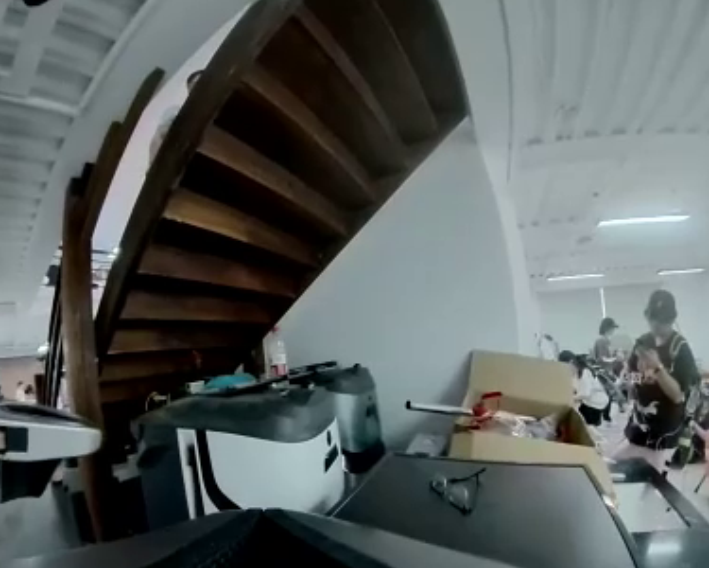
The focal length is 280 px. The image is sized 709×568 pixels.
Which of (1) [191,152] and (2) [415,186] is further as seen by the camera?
(2) [415,186]

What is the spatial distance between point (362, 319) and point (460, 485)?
139.8cm

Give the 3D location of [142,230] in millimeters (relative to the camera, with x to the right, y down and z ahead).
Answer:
(-785, -256, 925)

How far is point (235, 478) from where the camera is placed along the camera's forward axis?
1.931 ft

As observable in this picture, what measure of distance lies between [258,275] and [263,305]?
39.6 cm

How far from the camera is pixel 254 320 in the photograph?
1.92m

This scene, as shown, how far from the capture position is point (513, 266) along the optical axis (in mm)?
1765

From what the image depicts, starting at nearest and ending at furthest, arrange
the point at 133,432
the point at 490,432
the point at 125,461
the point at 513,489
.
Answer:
1. the point at 513,489
2. the point at 133,432
3. the point at 490,432
4. the point at 125,461

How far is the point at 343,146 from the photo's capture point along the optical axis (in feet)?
5.08

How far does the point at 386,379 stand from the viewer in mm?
1853

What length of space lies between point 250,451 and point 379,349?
4.455 feet

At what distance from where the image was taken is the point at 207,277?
53.43 inches

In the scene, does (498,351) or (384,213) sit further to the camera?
(384,213)

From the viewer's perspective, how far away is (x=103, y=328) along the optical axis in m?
1.05

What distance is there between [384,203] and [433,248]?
43.6cm

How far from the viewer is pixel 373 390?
1558 mm

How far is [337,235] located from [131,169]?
1267mm

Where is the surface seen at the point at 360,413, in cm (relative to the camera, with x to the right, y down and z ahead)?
(5.2, 65.2, 137.8)

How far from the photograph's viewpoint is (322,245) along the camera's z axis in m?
2.03

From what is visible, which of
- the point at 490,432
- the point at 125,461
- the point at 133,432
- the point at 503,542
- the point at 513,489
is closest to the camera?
the point at 503,542

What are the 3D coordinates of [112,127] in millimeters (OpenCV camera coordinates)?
(-1062, -843, 1039)

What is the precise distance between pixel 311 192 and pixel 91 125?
1198 millimetres
